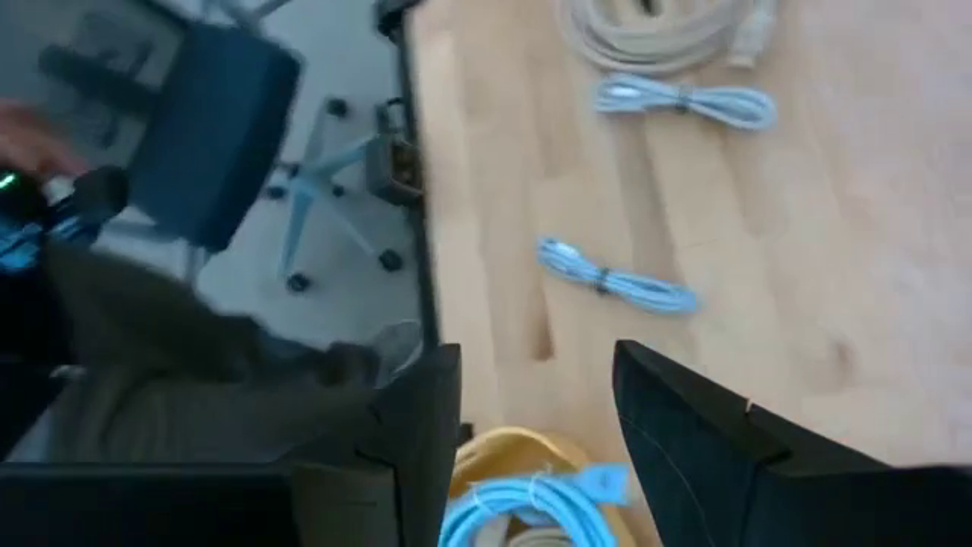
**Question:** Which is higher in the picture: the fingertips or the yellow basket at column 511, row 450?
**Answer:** the fingertips

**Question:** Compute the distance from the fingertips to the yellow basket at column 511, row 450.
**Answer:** 0.197 m

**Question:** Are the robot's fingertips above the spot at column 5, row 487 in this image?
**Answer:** yes

